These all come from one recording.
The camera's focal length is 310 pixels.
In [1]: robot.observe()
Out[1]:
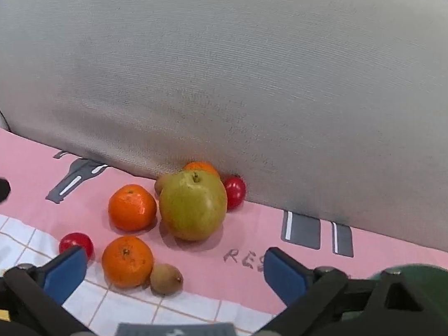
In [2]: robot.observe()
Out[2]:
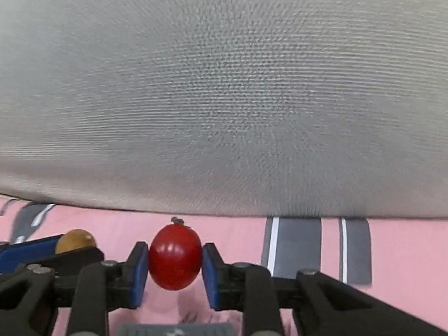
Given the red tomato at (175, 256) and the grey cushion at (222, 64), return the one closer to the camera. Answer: The red tomato.
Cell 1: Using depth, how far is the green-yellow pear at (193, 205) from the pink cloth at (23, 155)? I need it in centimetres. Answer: 25.2 cm.
